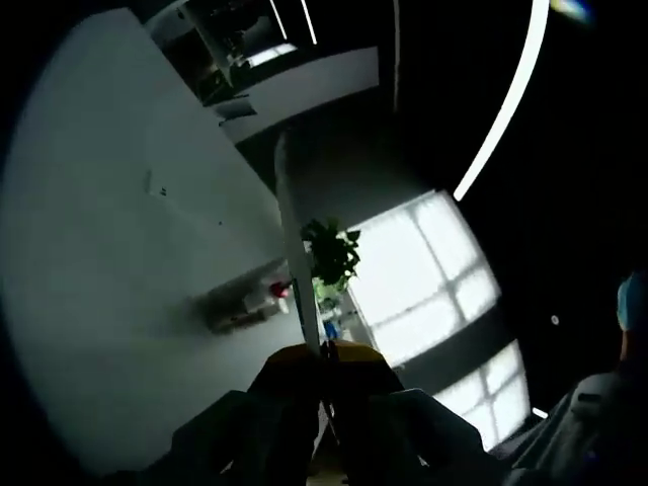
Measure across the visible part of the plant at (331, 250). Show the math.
Physical span ≈ 36.0 cm
Opposite edges: (331, 219), (331, 285)
Span in pixels = 285 - 219 = 66 px
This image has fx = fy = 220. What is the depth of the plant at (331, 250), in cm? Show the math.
Depth = focal length · physical span / span in pixels = 220 · 36.0 / 66 = 120.0 cm
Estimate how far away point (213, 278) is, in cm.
36.7
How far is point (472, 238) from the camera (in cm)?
242.6
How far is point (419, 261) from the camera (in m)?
2.450
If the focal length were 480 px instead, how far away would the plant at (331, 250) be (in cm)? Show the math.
Depth = focal length · physical span / span in pixels = 480 · 36.0 / 66 = 261.8 cm
